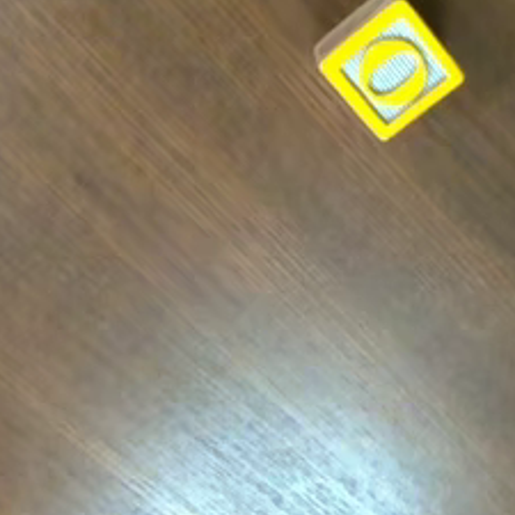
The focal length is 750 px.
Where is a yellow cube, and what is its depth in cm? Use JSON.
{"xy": [387, 65], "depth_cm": 20.9}
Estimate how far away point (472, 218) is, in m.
0.256
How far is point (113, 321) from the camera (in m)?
0.270
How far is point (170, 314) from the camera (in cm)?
26.9
